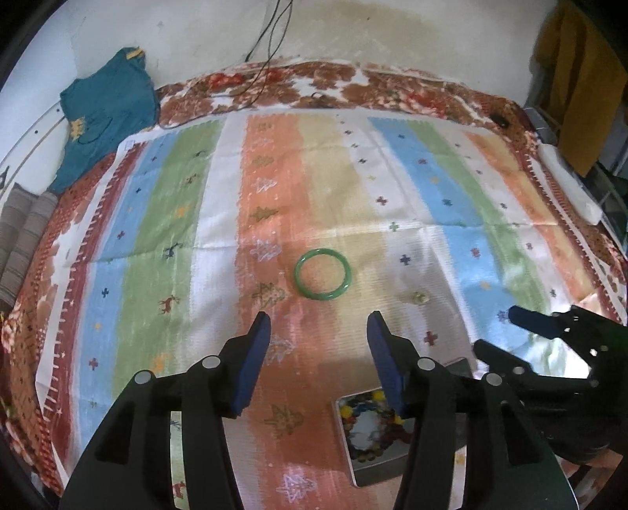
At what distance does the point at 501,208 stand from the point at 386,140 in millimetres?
310

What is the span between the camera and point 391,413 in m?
0.214

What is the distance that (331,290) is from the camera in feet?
0.983

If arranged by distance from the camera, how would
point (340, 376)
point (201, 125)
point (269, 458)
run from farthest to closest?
point (201, 125) > point (340, 376) > point (269, 458)

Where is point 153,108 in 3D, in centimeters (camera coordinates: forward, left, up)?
(52.1, 52.6, 47.8)

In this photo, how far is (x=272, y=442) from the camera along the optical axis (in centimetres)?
19.1

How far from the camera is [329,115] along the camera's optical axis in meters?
0.547

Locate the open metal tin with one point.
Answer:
[369, 476]

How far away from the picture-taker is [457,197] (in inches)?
16.28

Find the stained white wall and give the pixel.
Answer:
(412, 35)

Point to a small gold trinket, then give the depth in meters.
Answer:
(421, 296), 0.298 meters

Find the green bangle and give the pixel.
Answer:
(322, 275)

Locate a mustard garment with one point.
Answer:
(580, 82)

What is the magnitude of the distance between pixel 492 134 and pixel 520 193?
31.8 centimetres

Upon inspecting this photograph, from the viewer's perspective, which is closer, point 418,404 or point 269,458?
point 418,404

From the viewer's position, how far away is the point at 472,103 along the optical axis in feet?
2.210

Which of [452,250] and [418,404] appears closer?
[418,404]

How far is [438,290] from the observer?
0.992ft

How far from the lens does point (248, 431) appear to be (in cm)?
19.5

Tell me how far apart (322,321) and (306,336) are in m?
0.027

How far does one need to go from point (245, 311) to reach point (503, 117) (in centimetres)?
115.2

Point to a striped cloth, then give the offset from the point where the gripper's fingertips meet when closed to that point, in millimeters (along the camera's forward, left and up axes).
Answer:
(188,188), offset (247, 234, 162)

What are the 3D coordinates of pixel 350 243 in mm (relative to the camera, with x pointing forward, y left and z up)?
(335, -45, 21)
